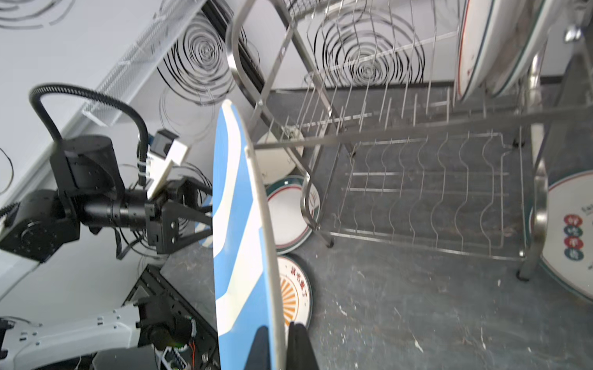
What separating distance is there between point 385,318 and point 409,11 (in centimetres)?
59.3

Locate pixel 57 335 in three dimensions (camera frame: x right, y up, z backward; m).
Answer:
(-0.407, -0.239, -0.410)

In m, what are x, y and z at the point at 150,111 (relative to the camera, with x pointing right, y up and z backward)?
(-0.439, 0.204, -0.751)

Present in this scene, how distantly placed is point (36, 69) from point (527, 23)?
2.747 ft

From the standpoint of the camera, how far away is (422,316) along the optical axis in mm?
433

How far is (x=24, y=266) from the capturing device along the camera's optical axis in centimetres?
32.4

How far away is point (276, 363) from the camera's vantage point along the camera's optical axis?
0.231 ft

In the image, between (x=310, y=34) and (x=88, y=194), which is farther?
(x=310, y=34)

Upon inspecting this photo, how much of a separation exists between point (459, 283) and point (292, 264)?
0.977 feet

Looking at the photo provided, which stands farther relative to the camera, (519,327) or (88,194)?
(519,327)

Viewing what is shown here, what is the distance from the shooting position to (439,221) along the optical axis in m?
0.494

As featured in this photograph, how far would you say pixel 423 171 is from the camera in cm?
55.5

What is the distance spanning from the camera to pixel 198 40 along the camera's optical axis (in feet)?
2.700

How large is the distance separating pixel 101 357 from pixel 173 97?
0.751 meters

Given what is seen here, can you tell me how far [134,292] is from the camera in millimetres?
785

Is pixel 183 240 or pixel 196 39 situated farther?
pixel 196 39

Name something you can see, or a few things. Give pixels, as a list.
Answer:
- dish rack (419, 159)
- blue-cream striped plate (241, 220)

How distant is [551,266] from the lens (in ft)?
1.268
